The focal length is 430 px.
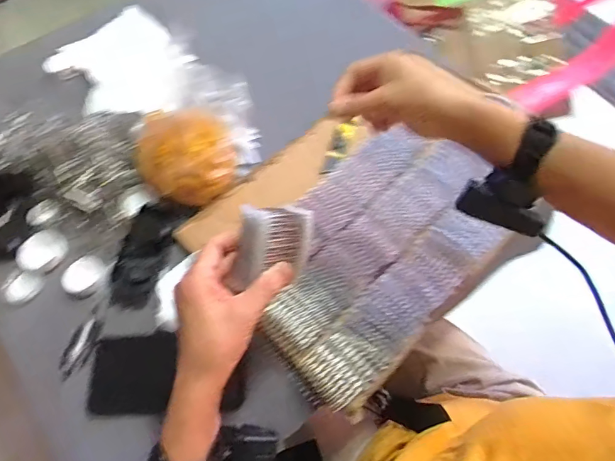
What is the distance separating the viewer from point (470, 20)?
3.028 ft

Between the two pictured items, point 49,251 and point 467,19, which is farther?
point 467,19

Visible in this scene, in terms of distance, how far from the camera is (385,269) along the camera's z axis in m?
0.487

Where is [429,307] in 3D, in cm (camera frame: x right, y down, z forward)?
(13.3, 8.4, 46.9)

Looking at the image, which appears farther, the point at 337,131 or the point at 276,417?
the point at 337,131

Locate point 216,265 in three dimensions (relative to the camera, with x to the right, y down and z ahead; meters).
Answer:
(-0.072, 0.028, 0.339)

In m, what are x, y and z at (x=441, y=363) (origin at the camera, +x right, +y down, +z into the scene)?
(0.186, 0.184, 0.596)

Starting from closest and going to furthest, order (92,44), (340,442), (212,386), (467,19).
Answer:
(212,386) → (340,442) → (92,44) → (467,19)

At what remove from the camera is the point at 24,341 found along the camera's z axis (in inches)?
19.20

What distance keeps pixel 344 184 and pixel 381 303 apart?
0.153 meters

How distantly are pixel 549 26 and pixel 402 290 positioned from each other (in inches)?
30.03

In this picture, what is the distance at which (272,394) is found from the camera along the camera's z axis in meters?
0.466

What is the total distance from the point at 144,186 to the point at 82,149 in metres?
0.087

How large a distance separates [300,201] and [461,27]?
0.637 meters

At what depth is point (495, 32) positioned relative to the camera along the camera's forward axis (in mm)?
890

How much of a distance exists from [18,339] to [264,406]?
290 millimetres

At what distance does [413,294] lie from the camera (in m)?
0.477

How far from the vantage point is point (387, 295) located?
0.478 metres

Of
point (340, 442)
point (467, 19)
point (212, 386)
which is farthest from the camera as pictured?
point (467, 19)

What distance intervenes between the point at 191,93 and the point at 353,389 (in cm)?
45.8

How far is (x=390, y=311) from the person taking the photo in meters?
0.472

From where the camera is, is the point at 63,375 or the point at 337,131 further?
the point at 337,131

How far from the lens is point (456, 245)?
0.492 m
